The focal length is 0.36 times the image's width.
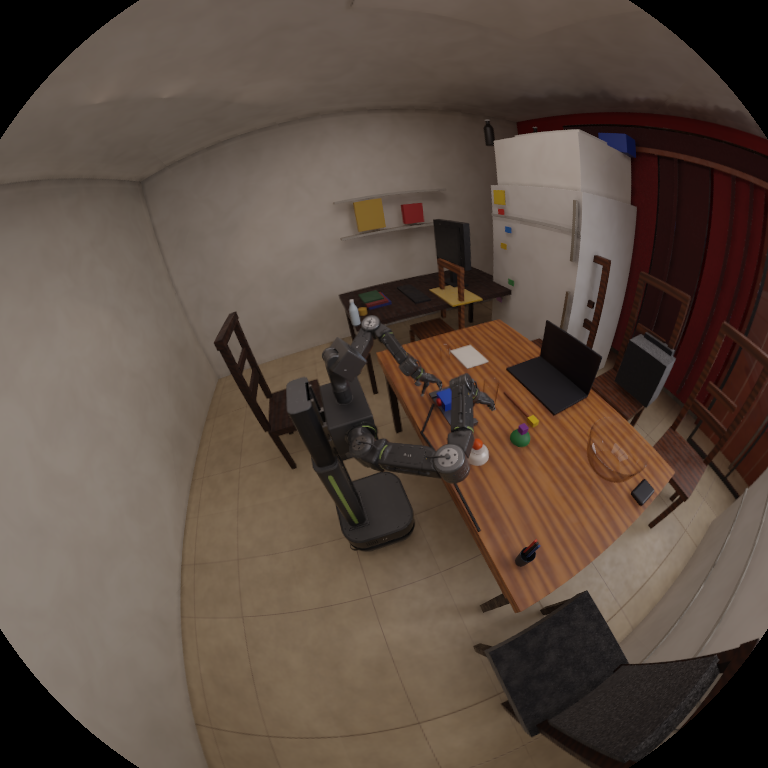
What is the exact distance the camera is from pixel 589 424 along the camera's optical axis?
1.120 m

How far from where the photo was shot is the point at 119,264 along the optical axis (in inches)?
59.40

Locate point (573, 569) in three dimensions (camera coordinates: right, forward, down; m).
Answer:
(0.672, 0.650, 0.658)

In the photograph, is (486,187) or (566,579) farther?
(486,187)

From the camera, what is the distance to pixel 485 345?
1788 millimetres

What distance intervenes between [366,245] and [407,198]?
821 mm

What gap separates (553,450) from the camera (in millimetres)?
1065

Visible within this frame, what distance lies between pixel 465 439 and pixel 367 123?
139.16 inches

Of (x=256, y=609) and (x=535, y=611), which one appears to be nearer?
(x=535, y=611)

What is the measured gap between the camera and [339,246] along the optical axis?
3.044m

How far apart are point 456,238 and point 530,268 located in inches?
29.09

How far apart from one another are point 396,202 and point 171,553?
4286mm

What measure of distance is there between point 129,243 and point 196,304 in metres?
1.269

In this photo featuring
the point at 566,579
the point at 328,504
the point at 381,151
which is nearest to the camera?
the point at 566,579

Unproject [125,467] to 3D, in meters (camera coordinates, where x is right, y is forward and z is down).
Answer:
(-1.874, 1.293, 0.605)

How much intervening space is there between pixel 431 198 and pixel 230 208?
2480 mm

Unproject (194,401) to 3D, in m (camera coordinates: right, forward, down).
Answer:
(-2.209, 2.669, 0.204)

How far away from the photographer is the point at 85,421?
1.006 meters

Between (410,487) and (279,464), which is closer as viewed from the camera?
(410,487)

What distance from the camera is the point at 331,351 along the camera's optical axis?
0.904 m

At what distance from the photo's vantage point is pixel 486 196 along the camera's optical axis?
3084mm

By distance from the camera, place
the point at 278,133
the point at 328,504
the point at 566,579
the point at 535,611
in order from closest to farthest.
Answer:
1. the point at 566,579
2. the point at 535,611
3. the point at 328,504
4. the point at 278,133

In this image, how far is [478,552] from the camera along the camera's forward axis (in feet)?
4.660
